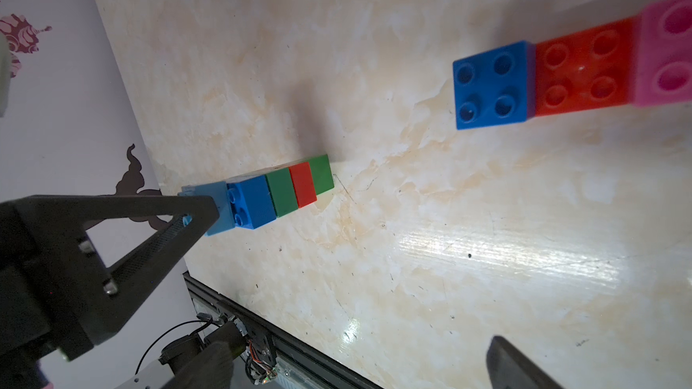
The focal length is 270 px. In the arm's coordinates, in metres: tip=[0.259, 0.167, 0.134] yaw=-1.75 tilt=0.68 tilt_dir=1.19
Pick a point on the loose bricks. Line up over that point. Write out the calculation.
Loose bricks: at (582, 67)
Going straight down, the gripper lands at: (472, 232)
Error right in the image ≈ 0.041 m
Error up in the image ≈ 0.094 m
Image right, in the arm's axes = (cos(yaw), sin(yaw)) = (cos(-1.75), sin(-1.75)) = (-0.178, -0.984)
Image up, in the arm's axes = (-sin(yaw), cos(yaw)) = (0.984, -0.178)
Move = error right × image right + error up × image up = 0.041 × (-0.178, -0.984) + 0.094 × (0.984, -0.178) = (0.085, -0.057) m
New position = tip + move = (0.259, 0.167) + (0.085, -0.057) = (0.344, 0.110) m
Length of the move = √(0.085² + (-0.057)²) = 0.102 m
Lined up to begin with (within 0.02 m)? 0.102 ≥ 0.02, so no
